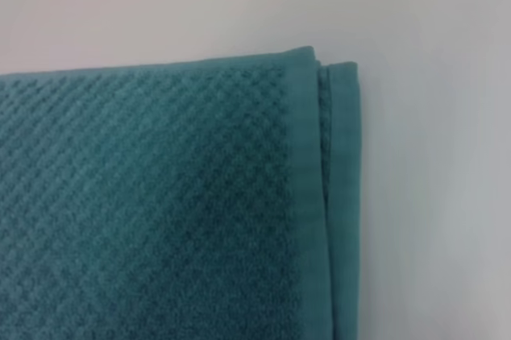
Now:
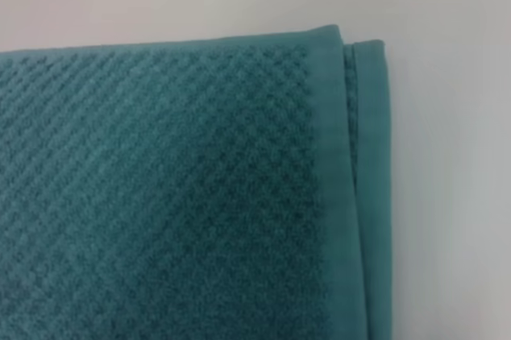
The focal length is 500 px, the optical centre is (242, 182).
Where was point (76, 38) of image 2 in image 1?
[63, 62]
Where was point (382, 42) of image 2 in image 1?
[356, 64]
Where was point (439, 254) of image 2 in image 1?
[409, 264]
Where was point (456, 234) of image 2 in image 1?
[425, 245]
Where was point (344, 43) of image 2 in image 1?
[320, 64]
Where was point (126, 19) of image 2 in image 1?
[110, 44]
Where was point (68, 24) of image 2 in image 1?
[54, 49]
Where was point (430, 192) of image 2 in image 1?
[400, 205]
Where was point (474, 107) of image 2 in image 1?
[442, 123]
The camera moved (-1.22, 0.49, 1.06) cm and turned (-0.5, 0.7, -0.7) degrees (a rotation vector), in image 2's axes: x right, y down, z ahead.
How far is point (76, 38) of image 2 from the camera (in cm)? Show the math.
Match in image 1: (63, 62)
Lens distortion: small
With the camera's turn undone = (63, 62) rotated by (0.5, -0.7, 0.7) degrees = (57, 55)
Shift in x = 57 - 76 = -19 px
Pixels from centre = 57 - 242 = -185 px
Depth = (focal length * move right - pixels from centre * move ahead) / shift = (500 * (-1.22) - (-185) * 1.06) / (-19) = (-610 - (-196.1)) / (-19) = -413.9 / (-19) = 21.8 cm
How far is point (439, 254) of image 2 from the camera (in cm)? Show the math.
Match in image 1: (409, 264)
Lens distortion: small
With the camera's turn undone = (409, 264) rotated by (0.5, -0.7, 0.7) degrees = (401, 261)
Shift in x = 401 - 439 = -38 px
Pixels from centre = 401 - 242 = 159 px
Depth = (focal length * move right - pixels from centre * move ahead) / shift = (500 * (-1.22) - 159 * 1.06) / (-38) = (-610 - 168.54) / (-38) = -778.54 / (-38) = 20.5 cm
